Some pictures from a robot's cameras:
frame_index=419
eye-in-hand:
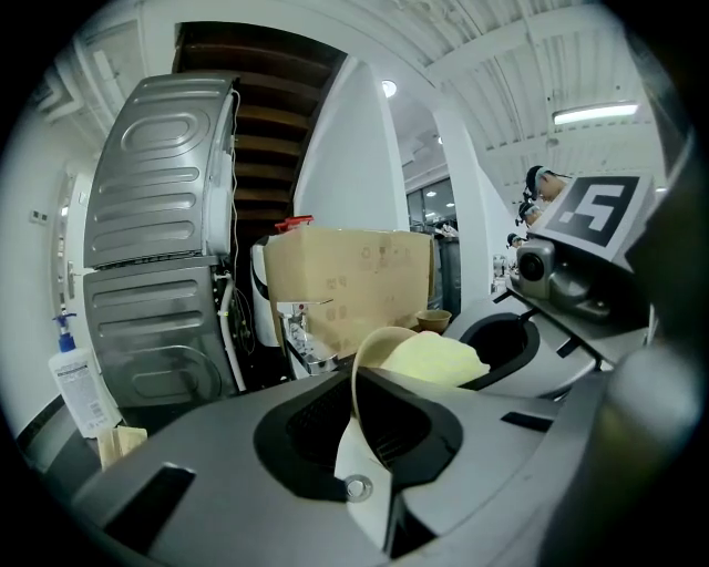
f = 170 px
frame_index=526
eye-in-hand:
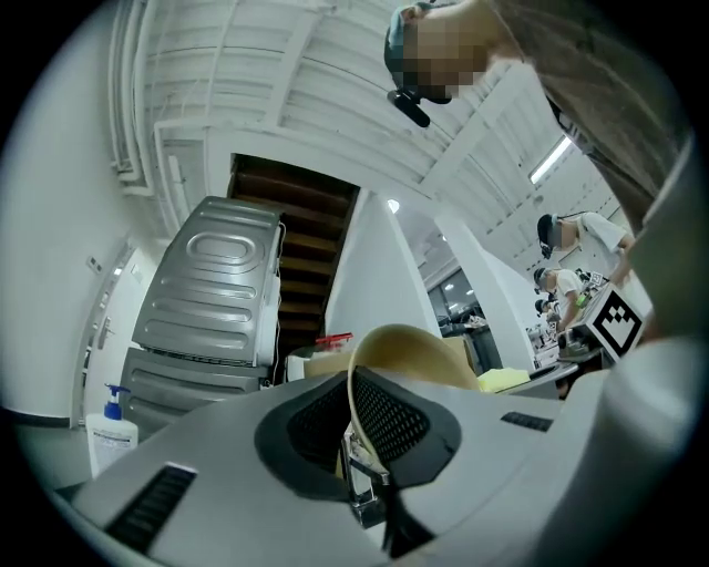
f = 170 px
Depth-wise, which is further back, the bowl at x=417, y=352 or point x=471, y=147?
point x=471, y=147
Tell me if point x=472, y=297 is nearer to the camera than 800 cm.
yes
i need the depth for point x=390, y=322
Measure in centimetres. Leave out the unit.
111.1
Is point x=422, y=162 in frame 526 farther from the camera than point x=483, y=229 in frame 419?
yes
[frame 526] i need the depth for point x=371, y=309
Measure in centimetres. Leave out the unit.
134.9
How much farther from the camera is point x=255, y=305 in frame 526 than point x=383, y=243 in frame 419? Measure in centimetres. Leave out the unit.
10.5
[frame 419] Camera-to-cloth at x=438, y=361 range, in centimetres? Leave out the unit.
8.2
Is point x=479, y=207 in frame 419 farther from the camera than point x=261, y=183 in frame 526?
no
